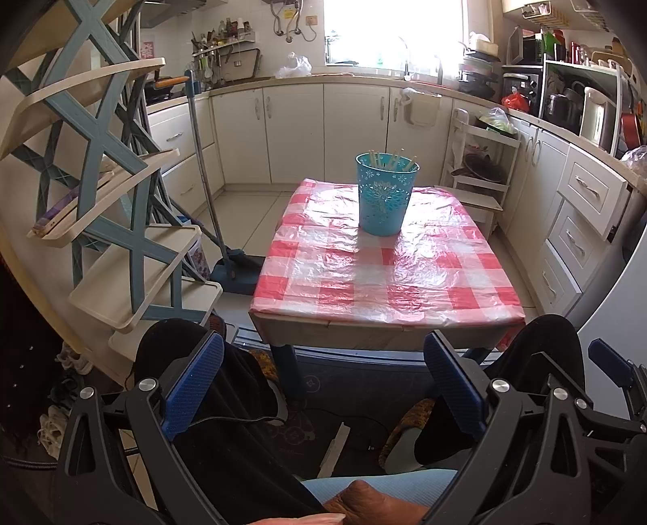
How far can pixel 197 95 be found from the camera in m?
1.116

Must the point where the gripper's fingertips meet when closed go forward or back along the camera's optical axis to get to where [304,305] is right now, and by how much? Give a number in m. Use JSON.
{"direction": "forward", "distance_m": 0.258}

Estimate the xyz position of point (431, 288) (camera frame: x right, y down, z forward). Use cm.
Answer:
(19.8, 4.6, 41.9)

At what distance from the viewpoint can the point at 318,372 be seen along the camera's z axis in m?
0.735

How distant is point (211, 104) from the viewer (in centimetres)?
127.4

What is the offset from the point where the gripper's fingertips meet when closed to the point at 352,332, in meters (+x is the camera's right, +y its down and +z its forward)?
(0.047, 0.075, 0.249)

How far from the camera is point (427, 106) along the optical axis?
101.4 centimetres

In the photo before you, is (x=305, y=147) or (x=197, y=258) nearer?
(x=197, y=258)

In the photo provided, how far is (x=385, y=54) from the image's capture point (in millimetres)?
1337

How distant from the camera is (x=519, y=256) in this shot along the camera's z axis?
1016 mm

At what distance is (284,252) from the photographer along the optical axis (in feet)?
1.633

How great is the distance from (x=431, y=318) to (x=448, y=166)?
49.89 inches

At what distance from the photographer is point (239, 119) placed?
1343mm

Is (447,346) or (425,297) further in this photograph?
(425,297)

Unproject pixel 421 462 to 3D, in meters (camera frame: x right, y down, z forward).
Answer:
(0.207, 0.414, 0.361)

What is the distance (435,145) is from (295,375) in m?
1.398

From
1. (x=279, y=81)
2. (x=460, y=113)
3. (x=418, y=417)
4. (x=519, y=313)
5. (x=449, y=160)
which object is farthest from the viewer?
(x=449, y=160)

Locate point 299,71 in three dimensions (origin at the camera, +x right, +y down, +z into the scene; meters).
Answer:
(-0.140, -1.213, 1.232)

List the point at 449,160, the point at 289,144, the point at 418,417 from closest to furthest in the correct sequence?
1. the point at 418,417
2. the point at 449,160
3. the point at 289,144

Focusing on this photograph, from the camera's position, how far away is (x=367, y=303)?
0.396 meters

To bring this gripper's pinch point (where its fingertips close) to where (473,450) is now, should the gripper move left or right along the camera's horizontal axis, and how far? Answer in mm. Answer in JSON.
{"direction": "right", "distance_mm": 40}

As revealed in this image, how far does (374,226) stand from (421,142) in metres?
1.069

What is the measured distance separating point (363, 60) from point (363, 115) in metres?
0.734

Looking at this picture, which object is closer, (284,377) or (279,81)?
(284,377)

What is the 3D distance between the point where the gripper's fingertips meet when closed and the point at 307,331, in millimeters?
272

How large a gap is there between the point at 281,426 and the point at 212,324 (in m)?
0.352

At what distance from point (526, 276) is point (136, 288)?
4.750 ft
